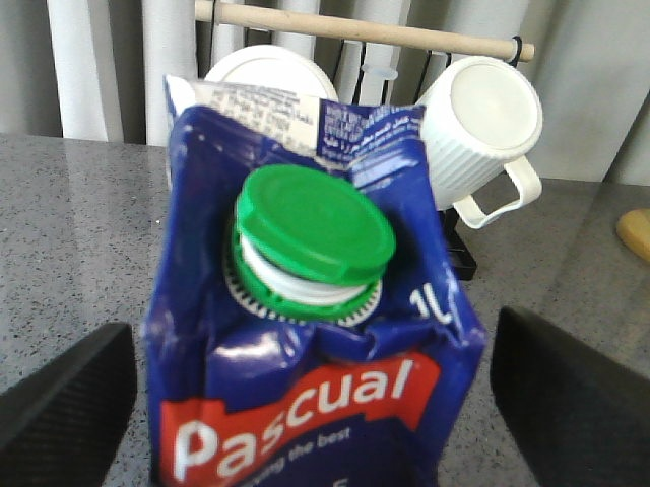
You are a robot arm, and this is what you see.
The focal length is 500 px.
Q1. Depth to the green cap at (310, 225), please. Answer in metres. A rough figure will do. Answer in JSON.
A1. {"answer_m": 0.08}

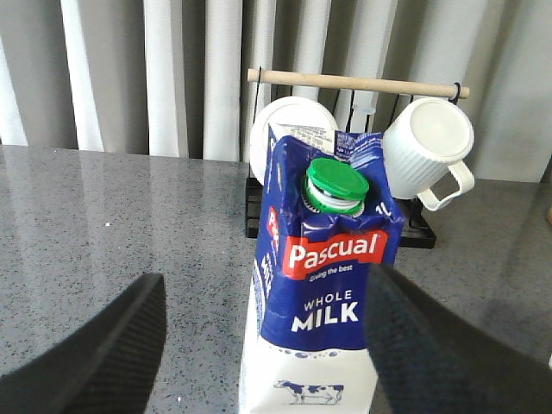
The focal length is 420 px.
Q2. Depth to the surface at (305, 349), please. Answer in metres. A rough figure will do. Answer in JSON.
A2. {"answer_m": 0.21}

